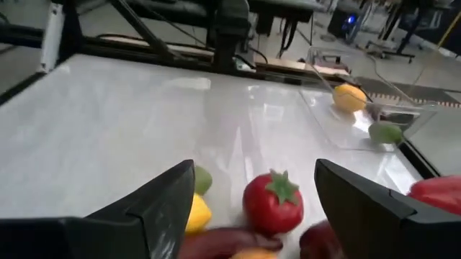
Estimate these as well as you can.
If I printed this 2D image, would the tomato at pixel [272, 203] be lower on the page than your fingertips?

yes

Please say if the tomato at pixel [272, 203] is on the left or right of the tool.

right

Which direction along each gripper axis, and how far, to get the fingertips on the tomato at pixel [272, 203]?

right by 3.2 cm / down by 10.5 cm / forward by 11.2 cm

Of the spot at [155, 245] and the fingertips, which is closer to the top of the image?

the fingertips

